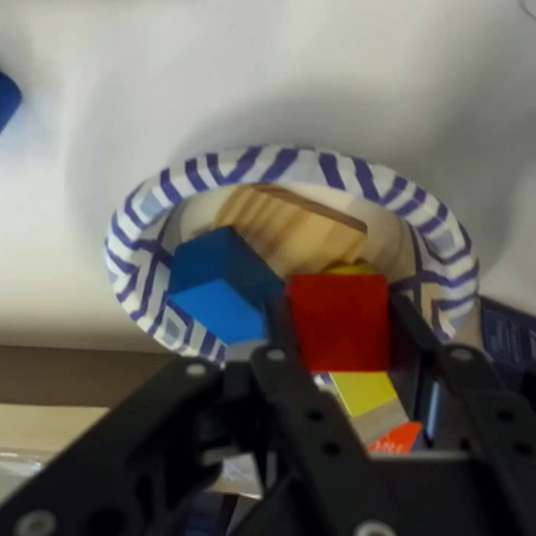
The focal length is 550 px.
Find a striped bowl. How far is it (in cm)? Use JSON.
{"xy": [143, 239], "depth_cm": 20.8}
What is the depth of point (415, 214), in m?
0.175
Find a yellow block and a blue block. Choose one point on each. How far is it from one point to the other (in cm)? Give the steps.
Yellow block: at (365, 388), depth ≈ 22.2 cm
Blue block: at (222, 285), depth ≈ 20.6 cm
Difference in the image plane ≈ 7.2 cm
Depth difference = 22.2 - 20.6 = 1.6 cm
Straight-line distance = sqrt(difference in the image plane^2 + depth difference^2) = sqrt(7.2^2 + 1.6^2) = 7.4 cm
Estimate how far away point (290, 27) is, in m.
0.173
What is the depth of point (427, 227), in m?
0.178
